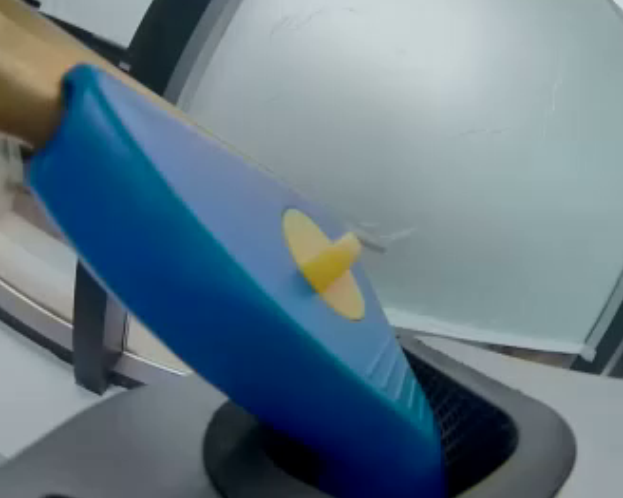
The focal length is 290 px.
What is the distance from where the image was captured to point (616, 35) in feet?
1.442

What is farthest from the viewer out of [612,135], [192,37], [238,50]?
[612,135]

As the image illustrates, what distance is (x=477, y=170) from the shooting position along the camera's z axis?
0.605 metres

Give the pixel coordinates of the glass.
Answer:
(437,94)

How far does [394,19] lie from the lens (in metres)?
0.464

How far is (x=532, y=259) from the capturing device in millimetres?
727

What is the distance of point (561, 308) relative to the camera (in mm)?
834

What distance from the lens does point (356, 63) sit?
50.1 cm

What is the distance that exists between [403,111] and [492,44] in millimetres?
304

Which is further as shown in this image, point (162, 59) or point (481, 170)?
point (481, 170)

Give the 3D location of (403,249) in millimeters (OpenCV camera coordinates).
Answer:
(219, 6, 667)

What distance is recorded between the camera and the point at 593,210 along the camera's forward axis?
0.681 meters

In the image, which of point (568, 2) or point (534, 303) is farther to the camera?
point (534, 303)

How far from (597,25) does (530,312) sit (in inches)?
39.91

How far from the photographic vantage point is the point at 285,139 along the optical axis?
554mm

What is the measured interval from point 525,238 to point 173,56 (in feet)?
3.115

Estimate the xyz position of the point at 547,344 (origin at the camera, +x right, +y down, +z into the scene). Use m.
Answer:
(0.904, 0.428, 0.894)

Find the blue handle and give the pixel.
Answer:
[247,284]

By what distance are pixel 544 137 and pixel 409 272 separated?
540 millimetres
